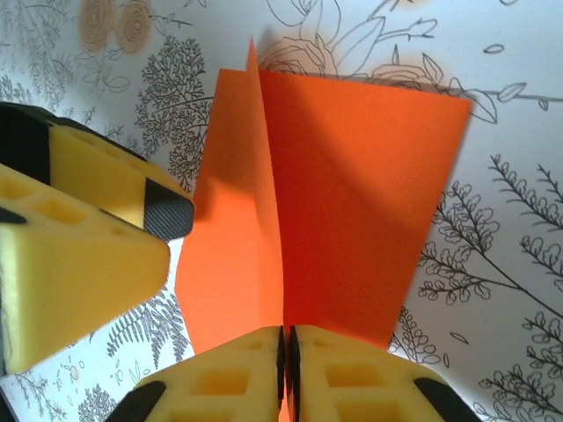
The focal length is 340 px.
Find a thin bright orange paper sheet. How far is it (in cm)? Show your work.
Position in the image: (323, 173)
Edge pixels: (287, 324), (347, 82)
Span in pixels = sqrt((347 - 287)^2 + (324 - 82)^2) = 249 px
Real span: about 8.6 cm
Distance = focal length * real span / span in pixels = 340 * 8.6 / 249 = 11.7 cm
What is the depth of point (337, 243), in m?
0.114
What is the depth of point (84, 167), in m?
0.131
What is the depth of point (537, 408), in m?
0.086
